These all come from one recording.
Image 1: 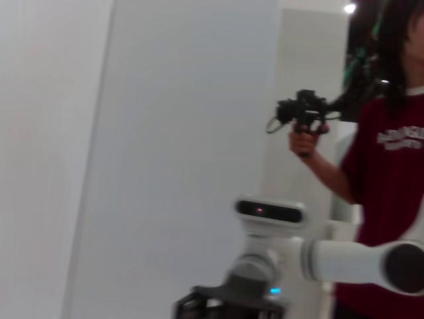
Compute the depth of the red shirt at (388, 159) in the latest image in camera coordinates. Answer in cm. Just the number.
106.6
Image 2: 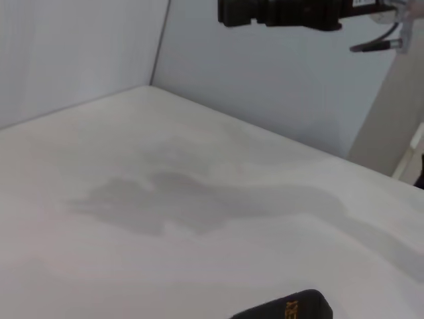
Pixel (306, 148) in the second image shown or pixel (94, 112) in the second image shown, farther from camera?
pixel (306, 148) in the second image shown
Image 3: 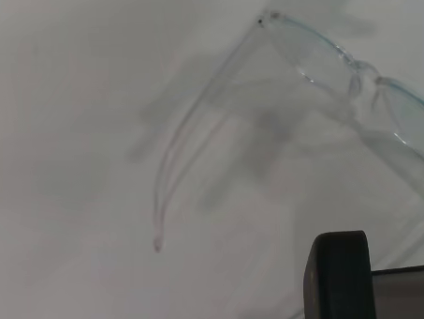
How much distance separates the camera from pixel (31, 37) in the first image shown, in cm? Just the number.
63.3
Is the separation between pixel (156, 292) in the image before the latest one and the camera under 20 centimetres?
No.
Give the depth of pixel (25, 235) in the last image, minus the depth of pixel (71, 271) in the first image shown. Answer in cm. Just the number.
-47.7
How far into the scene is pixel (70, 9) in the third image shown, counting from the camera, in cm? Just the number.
47.7
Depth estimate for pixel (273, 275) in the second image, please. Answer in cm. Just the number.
43.8
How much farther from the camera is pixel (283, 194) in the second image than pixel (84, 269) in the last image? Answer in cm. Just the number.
24.8
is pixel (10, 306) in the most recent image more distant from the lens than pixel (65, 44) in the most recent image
No.
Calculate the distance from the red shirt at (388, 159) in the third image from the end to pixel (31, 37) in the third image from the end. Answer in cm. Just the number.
88.2
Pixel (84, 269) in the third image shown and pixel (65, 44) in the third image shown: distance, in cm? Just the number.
19.3
